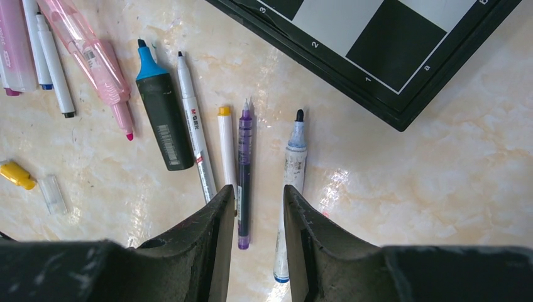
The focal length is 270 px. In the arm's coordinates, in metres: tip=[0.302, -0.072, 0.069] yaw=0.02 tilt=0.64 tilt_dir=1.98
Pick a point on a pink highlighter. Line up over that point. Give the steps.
Pink highlighter: pixel (91, 51)
Going straight down, the gripper lands at: (281, 160)
Offset right in the image ≈ -0.142 m
Offset up in the image ≈ 0.076 m
Image right, in the arm's axes = (cos(yaw), sin(yaw)) = (cos(0.02), sin(0.02)) = (1.000, 0.020)
Image up, in the arm's axes = (-sin(yaw), cos(yaw)) = (-0.020, 1.000)
Move = offset right × image right + offset up × image up = -0.142 × (1.000, 0.020) + 0.076 × (-0.020, 1.000) = (-0.144, 0.073) m
Target = tip + move = (0.302, -0.072) + (-0.144, 0.073) = (0.158, 0.001) m
Length of the move = √((-0.144)² + 0.073²) = 0.161 m
Lined up to begin with (within 0.02 m)? 0.161 ≥ 0.02, so no
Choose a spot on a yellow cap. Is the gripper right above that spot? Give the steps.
Yellow cap: pixel (224, 110)
Going straight down, the gripper lands at: (281, 160)
Offset right in the image ≈ -0.040 m
Offset up in the image ≈ 0.036 m
Image right, in the arm's axes = (cos(yaw), sin(yaw)) = (cos(0.02), sin(0.02)) = (1.000, 0.020)
Image up, in the arm's axes = (-sin(yaw), cos(yaw)) = (-0.020, 1.000)
Move = offset right × image right + offset up × image up = -0.040 × (1.000, 0.020) + 0.036 × (-0.020, 1.000) = (-0.041, 0.035) m
Target = tip + move = (0.302, -0.072) + (-0.041, 0.035) = (0.261, -0.037) m
Length of the move = √((-0.041)² + 0.035²) = 0.054 m
Lined up (within 0.02 m)? 0.054 ≥ 0.02, so no
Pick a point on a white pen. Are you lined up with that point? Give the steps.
White pen: pixel (195, 127)
Going straight down, the gripper lands at: (281, 160)
Offset right in the image ≈ -0.065 m
Offset up in the image ≈ 0.022 m
Image right, in the arm's axes = (cos(yaw), sin(yaw)) = (cos(0.02), sin(0.02)) = (1.000, 0.020)
Image up, in the arm's axes = (-sin(yaw), cos(yaw)) = (-0.020, 1.000)
Move = offset right × image right + offset up × image up = -0.065 × (1.000, 0.020) + 0.022 × (-0.020, 1.000) = (-0.065, 0.021) m
Target = tip + move = (0.302, -0.072) + (-0.065, 0.021) = (0.237, -0.051) m
Length of the move = √((-0.065)² + 0.021²) = 0.068 m
Lined up (within 0.02 m)? 0.068 ≥ 0.02, so no
